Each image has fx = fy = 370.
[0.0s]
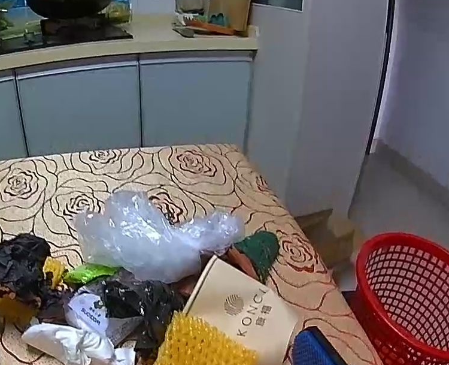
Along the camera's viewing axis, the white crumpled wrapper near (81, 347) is 225 mm out.
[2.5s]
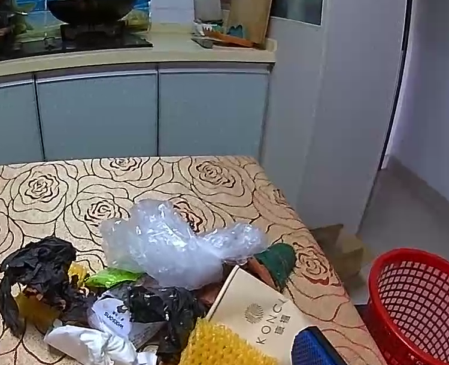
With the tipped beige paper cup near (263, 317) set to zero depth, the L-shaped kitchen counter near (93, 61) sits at 697 mm.
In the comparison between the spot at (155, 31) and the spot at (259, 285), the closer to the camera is the spot at (259, 285).
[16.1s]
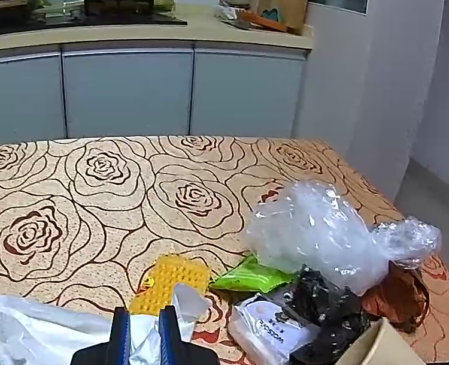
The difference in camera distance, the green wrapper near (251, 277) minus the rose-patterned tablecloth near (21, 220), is -59 mm.
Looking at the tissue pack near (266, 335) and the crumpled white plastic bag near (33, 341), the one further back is the tissue pack.
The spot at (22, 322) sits 103 mm from the camera.
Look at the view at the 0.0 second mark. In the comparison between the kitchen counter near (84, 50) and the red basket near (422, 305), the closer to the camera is the red basket.
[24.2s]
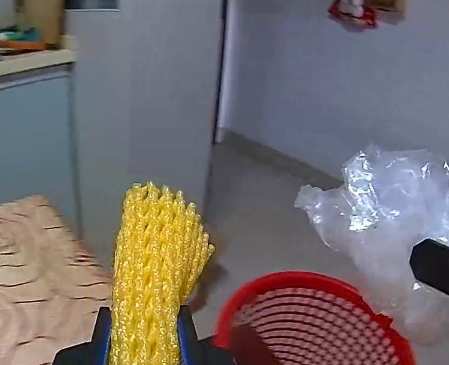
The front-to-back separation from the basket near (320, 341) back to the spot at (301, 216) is 1411 mm.
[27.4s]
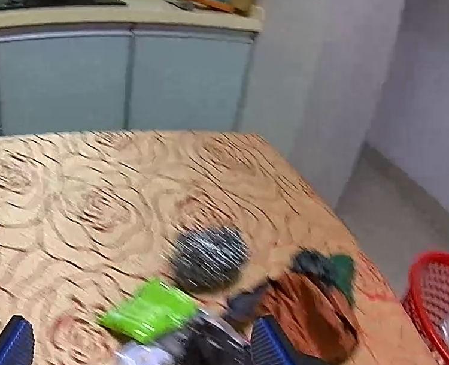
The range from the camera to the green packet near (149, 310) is 215 mm.
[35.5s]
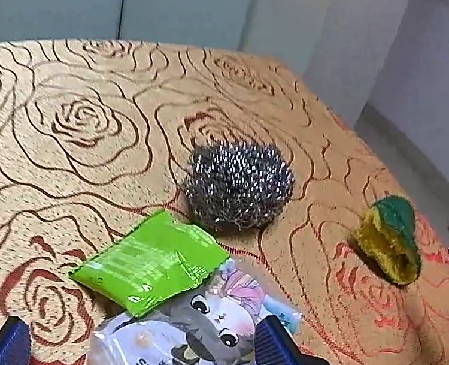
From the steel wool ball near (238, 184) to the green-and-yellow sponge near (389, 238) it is 97 mm.
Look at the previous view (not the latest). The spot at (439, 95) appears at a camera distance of 1874 mm.
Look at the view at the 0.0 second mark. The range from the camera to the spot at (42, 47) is 939 mm.
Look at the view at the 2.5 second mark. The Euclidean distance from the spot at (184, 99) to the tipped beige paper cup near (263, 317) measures 944 mm.
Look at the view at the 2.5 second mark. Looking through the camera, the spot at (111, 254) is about 304 mm away.
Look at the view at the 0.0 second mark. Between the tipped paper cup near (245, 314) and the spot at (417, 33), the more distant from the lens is the spot at (417, 33).
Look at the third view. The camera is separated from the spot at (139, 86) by 984 mm.
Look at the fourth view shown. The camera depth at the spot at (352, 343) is 383 mm.
